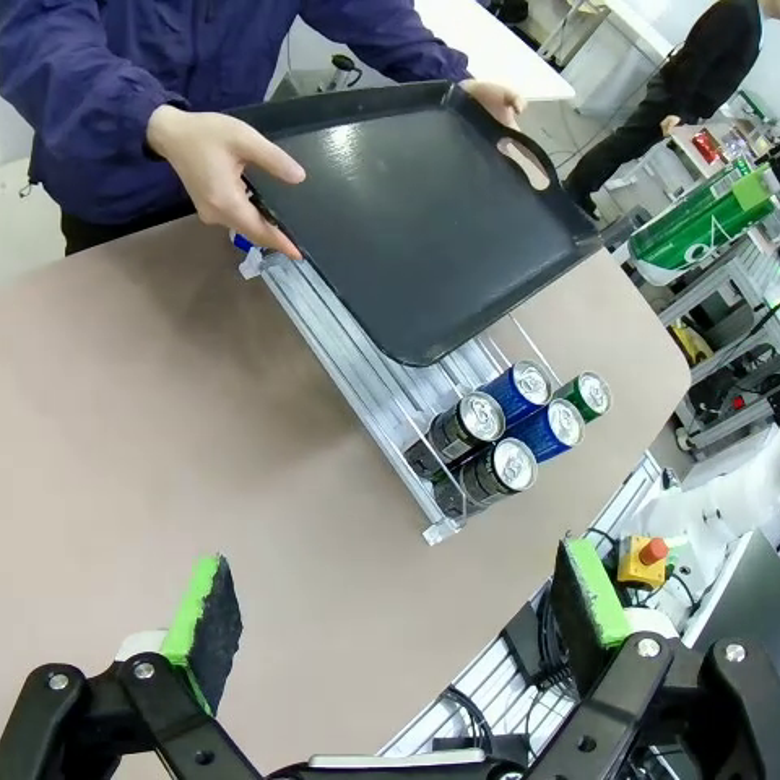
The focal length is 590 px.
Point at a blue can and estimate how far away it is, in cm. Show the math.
Pixel: (551, 431)
Opposite edges: (536, 413), (561, 451)
Size in pixels = √((561 - 536)² + (451 - 413)²) = 45 px
Physical size ≈ 4.6 cm
Depth = focal length · physical size / size in pixels = 590 · 4.6 / 45 = 60.3 cm
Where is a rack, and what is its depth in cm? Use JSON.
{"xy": [395, 398], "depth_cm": 66.3}
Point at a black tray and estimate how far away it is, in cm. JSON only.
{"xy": [428, 231], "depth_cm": 55.3}
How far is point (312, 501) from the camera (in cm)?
57.8
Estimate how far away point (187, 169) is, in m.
0.440
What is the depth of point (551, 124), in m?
3.143
